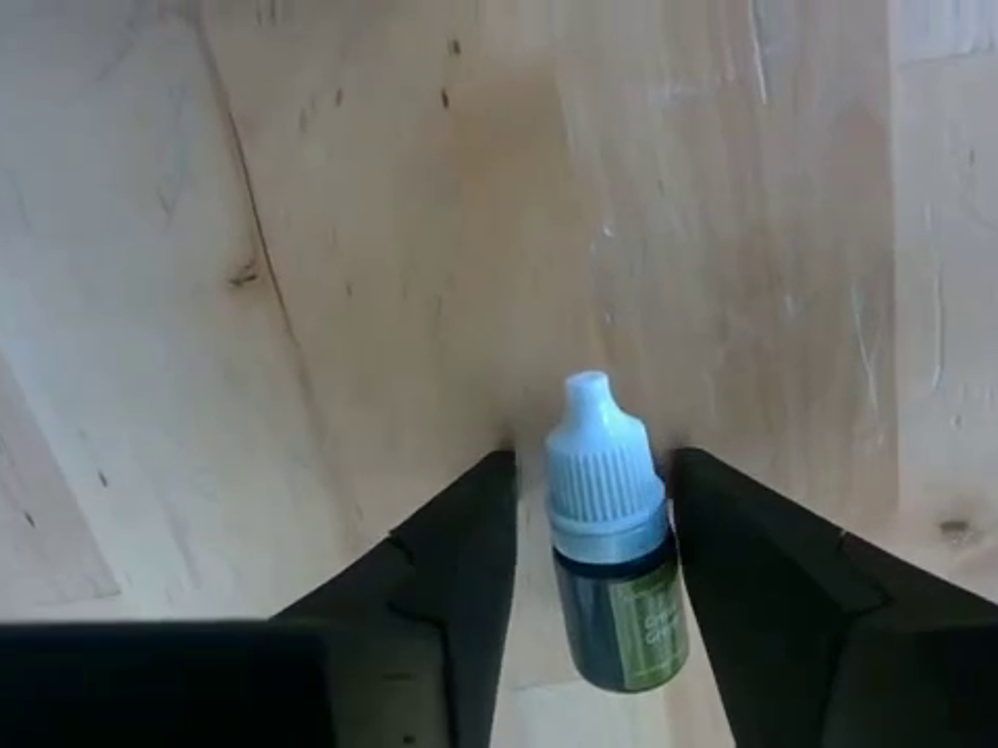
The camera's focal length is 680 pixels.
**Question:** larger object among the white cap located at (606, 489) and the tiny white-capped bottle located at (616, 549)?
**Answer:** The tiny white-capped bottle.

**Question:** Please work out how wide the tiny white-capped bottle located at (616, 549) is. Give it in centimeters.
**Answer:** Approximately 1.6 cm.

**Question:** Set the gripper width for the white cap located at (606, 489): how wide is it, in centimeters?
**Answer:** Approximately 1.4 cm.

